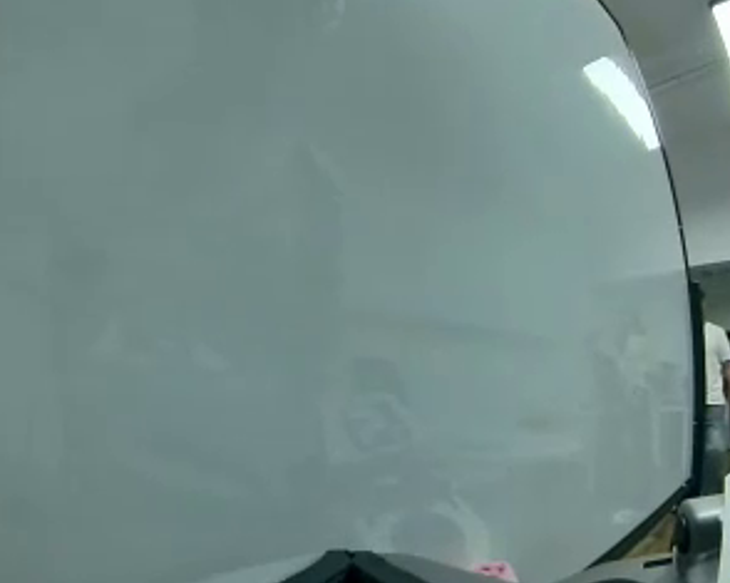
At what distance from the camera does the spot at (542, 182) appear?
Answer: ~12.4in
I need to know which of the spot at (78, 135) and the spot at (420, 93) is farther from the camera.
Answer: the spot at (420, 93)
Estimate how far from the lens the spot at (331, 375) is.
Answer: ~7.3in
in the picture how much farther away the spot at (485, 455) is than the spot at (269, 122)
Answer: ~1.3in
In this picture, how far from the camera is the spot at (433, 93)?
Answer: ~10.4in
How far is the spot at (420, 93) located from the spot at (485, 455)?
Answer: ~9.9in
